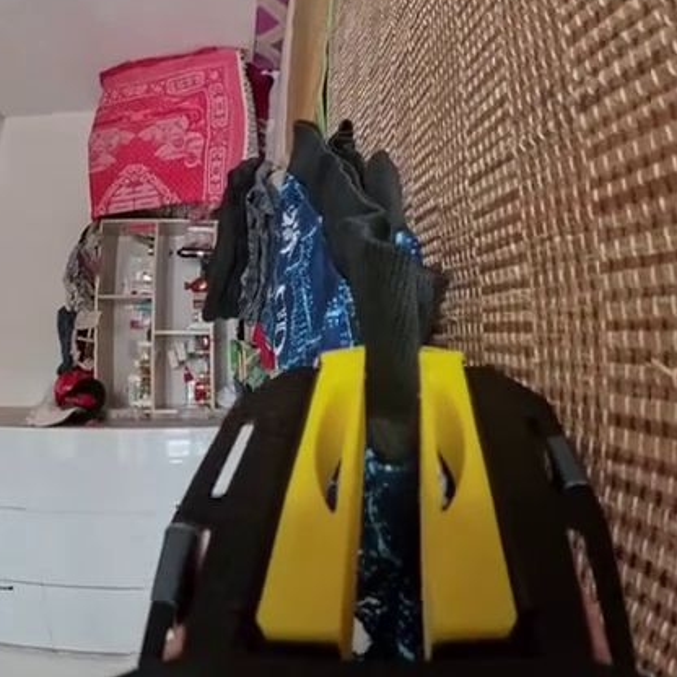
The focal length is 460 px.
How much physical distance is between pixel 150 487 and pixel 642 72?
3263 millimetres

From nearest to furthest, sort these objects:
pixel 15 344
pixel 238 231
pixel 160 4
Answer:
pixel 238 231
pixel 160 4
pixel 15 344

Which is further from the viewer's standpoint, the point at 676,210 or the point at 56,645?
the point at 56,645

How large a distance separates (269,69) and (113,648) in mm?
4514

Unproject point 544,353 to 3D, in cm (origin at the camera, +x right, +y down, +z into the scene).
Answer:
(9.0, 0.6, 18.7)

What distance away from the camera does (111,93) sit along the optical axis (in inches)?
118.55

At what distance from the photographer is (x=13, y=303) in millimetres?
3383

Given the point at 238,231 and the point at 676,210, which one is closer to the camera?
the point at 676,210

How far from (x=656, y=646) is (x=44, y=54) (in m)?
4.034

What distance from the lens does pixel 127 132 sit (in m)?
3.014

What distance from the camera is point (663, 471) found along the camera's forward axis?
12.2 centimetres

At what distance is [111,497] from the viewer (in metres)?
2.821

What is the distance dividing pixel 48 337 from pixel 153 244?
120.3 centimetres

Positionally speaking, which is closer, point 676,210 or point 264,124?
point 676,210

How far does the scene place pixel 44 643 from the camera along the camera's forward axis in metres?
2.758

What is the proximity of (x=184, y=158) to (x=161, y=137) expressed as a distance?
25.2 cm

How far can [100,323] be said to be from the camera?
3.290 m

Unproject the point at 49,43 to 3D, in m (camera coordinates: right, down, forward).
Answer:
(-2.073, -2.038, 2.512)

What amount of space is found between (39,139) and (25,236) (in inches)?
34.45

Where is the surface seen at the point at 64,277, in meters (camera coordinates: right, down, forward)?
(-2.226, -0.500, 3.380)

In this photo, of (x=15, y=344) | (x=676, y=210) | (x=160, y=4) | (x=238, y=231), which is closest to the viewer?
(x=676, y=210)

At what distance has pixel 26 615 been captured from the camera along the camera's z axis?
2738 mm

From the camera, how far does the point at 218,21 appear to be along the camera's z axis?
8.431 ft
